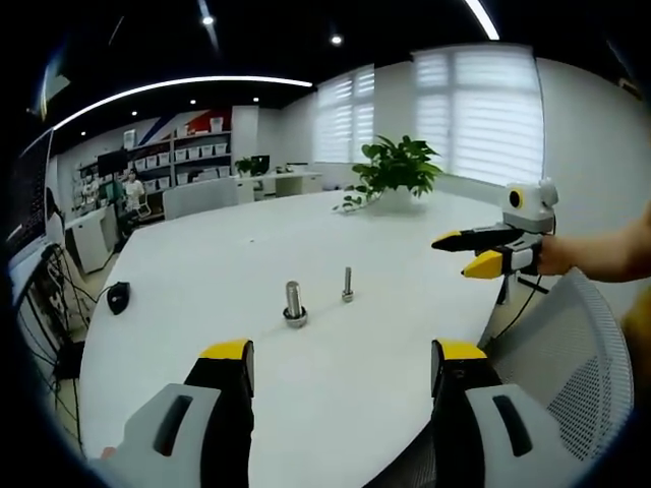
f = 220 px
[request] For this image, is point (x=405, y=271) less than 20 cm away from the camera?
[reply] No
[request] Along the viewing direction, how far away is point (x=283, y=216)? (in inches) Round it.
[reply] 34
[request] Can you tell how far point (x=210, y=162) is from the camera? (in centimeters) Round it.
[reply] 341
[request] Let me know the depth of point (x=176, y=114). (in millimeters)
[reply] 2727
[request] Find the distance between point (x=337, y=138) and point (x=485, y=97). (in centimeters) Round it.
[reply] 242
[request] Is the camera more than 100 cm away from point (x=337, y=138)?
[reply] Yes
